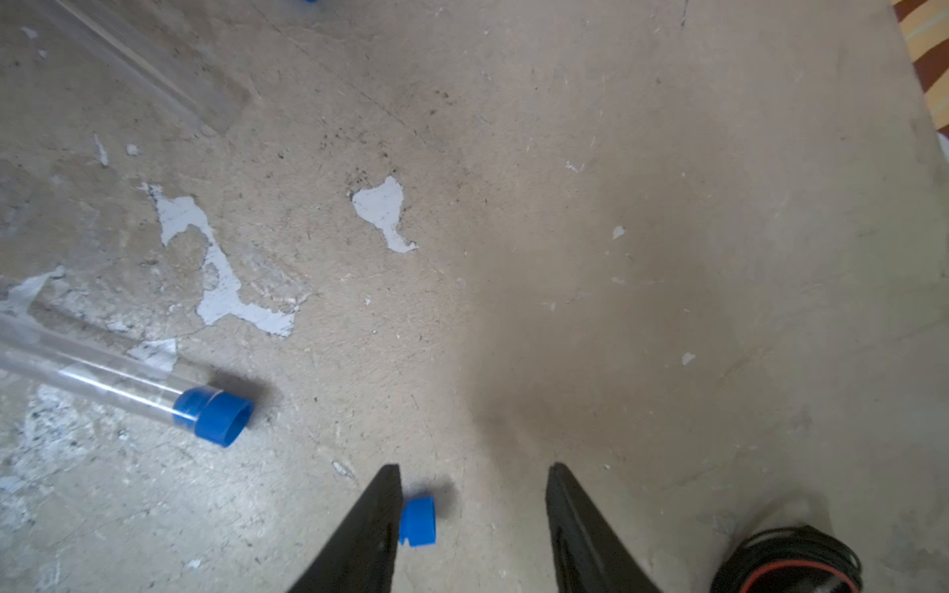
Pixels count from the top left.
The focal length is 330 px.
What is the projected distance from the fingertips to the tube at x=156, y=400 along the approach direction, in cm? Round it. 3 cm
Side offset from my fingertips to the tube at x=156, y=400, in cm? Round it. left: 12 cm
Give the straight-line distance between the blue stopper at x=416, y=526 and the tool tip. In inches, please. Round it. 2 in
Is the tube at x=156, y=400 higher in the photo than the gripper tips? yes
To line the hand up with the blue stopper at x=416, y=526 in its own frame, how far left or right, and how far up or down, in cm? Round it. left: 2 cm, then down: 4 cm
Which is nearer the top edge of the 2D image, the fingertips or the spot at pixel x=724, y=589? the fingertips
